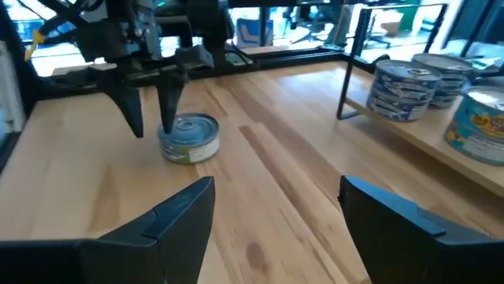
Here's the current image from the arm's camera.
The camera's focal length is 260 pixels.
- which way would the blue-labelled tin seen at 406,80 have to go, left or right, to be in the middle of the frame horizontally?
- left
- fingertips to the left of the silver-lidded tuna tin seen at 190,145? Return a boolean.
- false
- Up or down in the image: which way must the silver-lidded tuna tin seen at 190,145 move to reach the blue-labelled tin seen at 406,80?
- up
- Does the gripper overshoot the blue-labelled tin seen at 406,80 with its fingertips when it advances 200 millimetres in its pointing direction? Return a boolean.
- false
